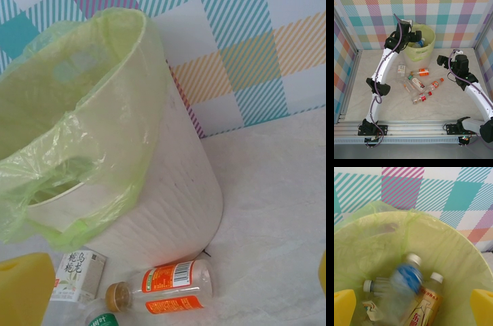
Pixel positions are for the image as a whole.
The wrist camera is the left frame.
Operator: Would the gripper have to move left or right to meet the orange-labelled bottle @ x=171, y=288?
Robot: left
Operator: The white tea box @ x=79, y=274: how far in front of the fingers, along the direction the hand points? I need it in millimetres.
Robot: 232 millimetres
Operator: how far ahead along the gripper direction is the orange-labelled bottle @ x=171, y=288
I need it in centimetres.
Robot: 16.2 centimetres
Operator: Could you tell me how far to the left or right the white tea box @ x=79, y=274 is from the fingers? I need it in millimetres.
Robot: 164 millimetres left
